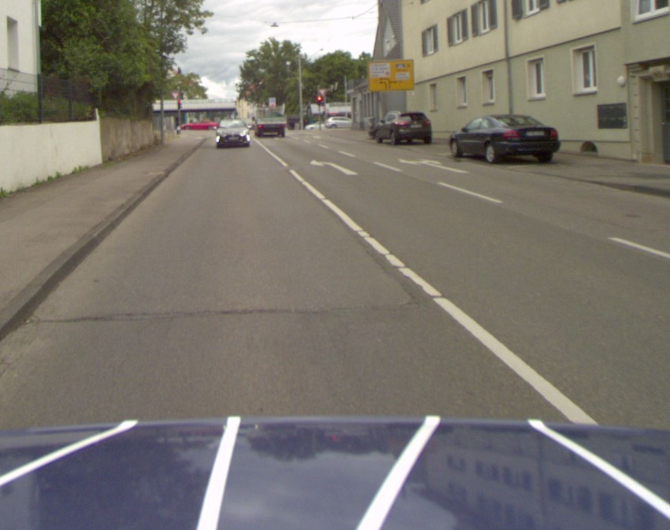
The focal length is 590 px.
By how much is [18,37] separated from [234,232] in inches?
381

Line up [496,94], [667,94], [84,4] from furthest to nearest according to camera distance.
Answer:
[496,94] > [84,4] > [667,94]

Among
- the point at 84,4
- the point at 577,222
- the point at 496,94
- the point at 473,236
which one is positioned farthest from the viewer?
the point at 496,94

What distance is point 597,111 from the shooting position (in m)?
18.3

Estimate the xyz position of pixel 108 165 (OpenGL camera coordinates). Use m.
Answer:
(-7.51, 3.15, -18.28)

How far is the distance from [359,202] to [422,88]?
23187 millimetres

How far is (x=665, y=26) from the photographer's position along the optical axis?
14739 mm

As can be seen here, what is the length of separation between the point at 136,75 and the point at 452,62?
1563 cm

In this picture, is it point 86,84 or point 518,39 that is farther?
point 518,39

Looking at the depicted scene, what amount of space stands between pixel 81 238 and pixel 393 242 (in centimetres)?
421

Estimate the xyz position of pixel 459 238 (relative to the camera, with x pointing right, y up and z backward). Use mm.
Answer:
(1638, 421, -8697)

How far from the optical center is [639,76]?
1612 cm

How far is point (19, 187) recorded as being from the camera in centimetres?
1080

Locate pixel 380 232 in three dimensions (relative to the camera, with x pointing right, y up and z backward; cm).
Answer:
(60, 53, -916)

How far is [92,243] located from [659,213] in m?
9.34

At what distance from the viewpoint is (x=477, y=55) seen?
2541cm

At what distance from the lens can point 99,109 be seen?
18318 millimetres

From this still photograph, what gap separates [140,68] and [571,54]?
14.3 meters

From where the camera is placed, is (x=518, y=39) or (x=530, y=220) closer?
(x=530, y=220)

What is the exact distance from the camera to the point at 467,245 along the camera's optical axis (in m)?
8.32

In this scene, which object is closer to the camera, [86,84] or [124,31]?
[86,84]

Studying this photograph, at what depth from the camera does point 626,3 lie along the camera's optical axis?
15814 millimetres

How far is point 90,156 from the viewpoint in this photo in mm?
16076
